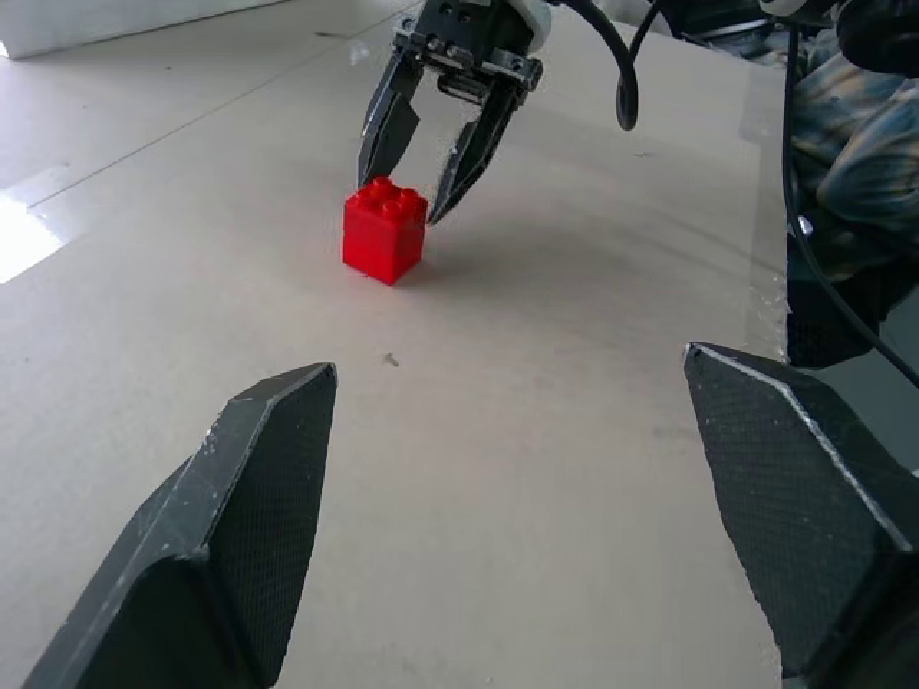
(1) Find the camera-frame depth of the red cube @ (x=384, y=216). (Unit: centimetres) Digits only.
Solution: 26.4
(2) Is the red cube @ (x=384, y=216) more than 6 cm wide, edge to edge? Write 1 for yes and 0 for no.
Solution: 0
